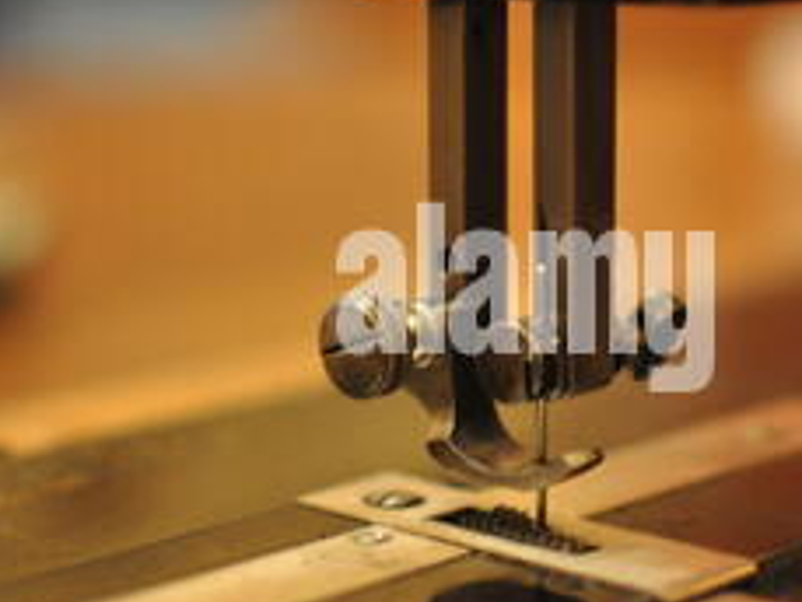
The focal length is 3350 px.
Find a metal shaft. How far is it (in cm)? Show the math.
Pixel: (579, 173)
Opposite edges: (572, 1), (583, 390)
Apparent span = √((583 − 572)² + (390 − 1)²) = 389 px
True span ≈ 3.8 cm
Depth = focal length × true span / apparent span = 3350 × 3.8 / 389 = 32.7 cm
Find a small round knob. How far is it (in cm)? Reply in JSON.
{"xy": [365, 348], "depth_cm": 33.2}
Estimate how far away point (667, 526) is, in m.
0.35
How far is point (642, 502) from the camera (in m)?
0.36
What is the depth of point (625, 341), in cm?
33.8
